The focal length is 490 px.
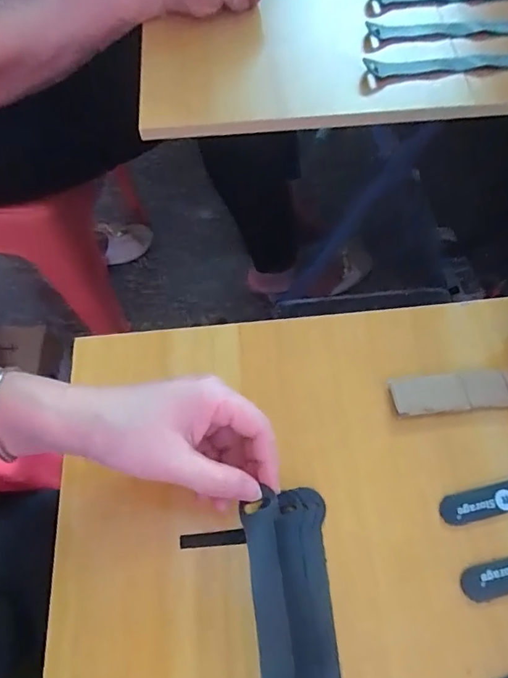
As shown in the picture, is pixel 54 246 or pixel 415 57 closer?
pixel 415 57

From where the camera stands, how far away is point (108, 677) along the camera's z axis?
0.870 ft

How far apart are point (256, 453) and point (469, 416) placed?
15.9 centimetres

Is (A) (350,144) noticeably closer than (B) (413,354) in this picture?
No

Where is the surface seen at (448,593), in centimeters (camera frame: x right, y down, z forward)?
(11.7, 15.3, 27.5)

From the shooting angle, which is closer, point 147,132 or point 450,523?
point 450,523

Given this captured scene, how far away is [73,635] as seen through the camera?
10.66 inches

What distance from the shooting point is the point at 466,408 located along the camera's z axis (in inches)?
13.11

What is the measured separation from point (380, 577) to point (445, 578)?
0.04 meters

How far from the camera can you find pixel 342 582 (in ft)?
0.93

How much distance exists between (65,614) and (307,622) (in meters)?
0.14

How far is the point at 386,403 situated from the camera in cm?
34.2

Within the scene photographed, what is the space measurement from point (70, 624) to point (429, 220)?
39.72 inches

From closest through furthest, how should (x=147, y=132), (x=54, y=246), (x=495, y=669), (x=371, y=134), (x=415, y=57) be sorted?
(x=495, y=669) < (x=147, y=132) < (x=415, y=57) < (x=54, y=246) < (x=371, y=134)

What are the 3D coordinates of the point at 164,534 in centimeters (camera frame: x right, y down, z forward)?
(-5.5, 12.1, 29.7)

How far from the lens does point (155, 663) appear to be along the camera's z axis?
0.888 ft

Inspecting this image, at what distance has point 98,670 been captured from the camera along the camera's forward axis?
0.27 meters

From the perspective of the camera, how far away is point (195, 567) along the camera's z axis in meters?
0.29

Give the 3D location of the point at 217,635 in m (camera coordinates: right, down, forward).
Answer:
(-0.021, 0.176, 0.278)

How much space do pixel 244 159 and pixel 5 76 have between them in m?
0.56

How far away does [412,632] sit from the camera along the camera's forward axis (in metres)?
0.26

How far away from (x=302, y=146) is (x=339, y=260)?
23.9 centimetres

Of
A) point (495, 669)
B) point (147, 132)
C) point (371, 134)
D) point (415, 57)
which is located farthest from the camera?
point (371, 134)
